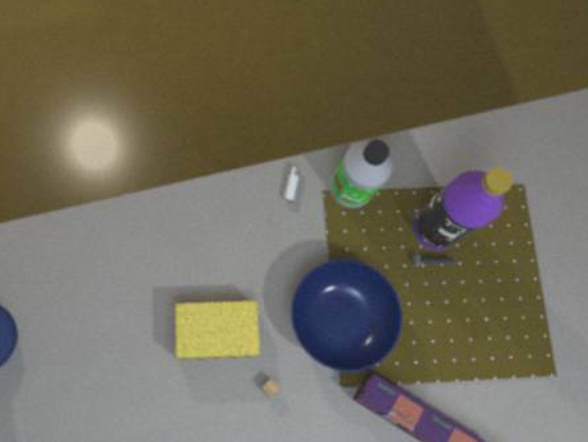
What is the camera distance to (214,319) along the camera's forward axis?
0.870 m

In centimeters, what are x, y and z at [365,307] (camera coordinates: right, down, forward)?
(9.7, 11.8, 93.4)

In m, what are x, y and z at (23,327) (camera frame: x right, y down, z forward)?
(-0.357, 0.141, 0.870)

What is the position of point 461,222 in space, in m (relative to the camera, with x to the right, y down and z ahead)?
(0.204, 0.002, 0.847)

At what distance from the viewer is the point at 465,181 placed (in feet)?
2.715

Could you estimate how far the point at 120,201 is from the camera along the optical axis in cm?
93.3

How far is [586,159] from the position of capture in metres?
1.048

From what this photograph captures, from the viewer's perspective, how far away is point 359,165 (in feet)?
2.839

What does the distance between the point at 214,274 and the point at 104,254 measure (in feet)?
0.503

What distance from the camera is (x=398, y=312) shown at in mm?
901

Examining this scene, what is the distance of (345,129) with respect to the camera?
1.715m

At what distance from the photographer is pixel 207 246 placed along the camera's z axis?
933mm

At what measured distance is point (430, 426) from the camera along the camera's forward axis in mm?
865
